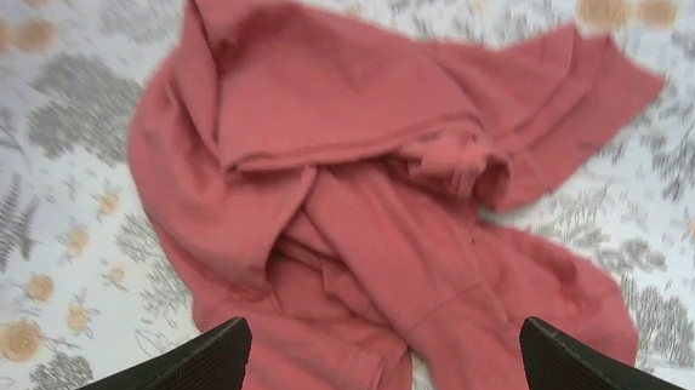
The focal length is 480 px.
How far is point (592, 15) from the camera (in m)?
0.362
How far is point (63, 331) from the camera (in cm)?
33.4
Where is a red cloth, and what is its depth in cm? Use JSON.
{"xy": [319, 153], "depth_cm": 29.7}
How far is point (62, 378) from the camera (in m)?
0.328
